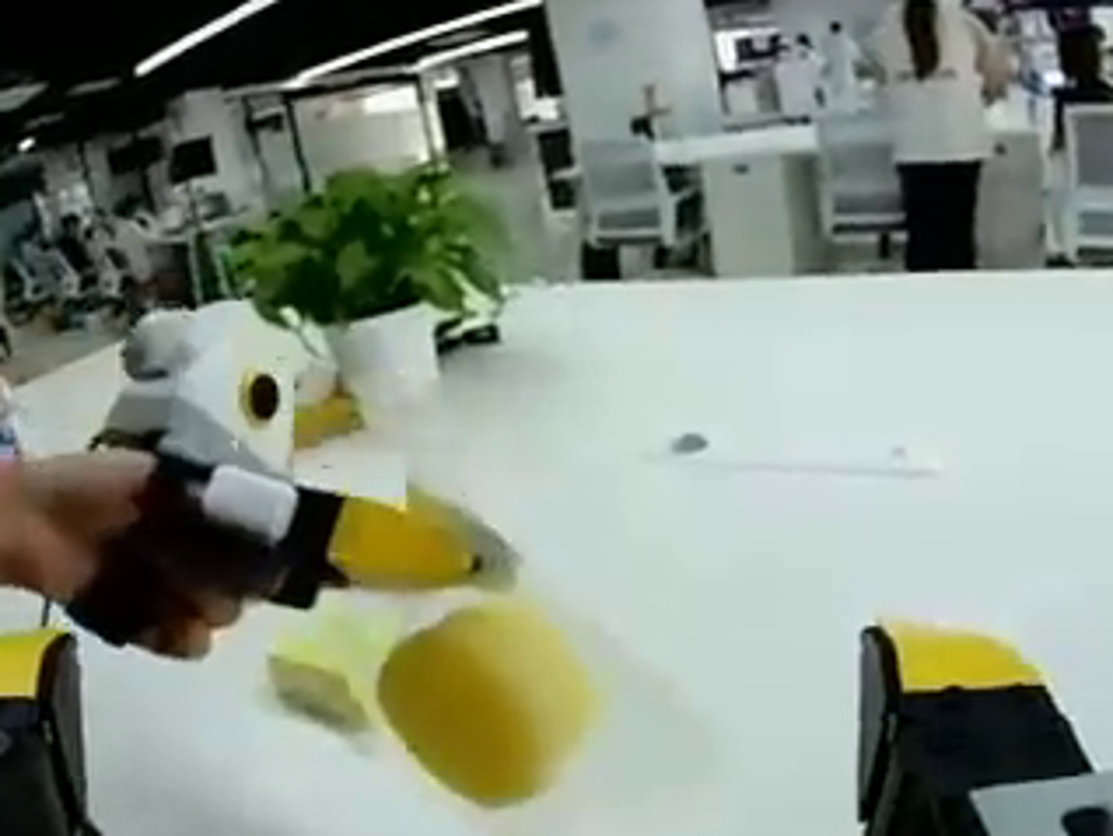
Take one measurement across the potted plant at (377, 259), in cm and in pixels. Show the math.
Physical span ≈ 26.1 cm
Edges: (322, 326), (450, 173)
Apparent span = √((450 - 322)² + (326 - 173)²) = 199 px
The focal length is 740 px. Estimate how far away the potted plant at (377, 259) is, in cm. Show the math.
Depth = focal length · physical span / apparent span = 740 · 26.1 / 199 = 97.1 cm
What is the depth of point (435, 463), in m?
0.790
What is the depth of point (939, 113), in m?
2.181
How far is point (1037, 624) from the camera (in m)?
0.332
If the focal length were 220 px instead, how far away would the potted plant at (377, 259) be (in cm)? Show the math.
Depth = focal length · physical span / apparent span = 220 · 26.1 / 199 = 28.9 cm
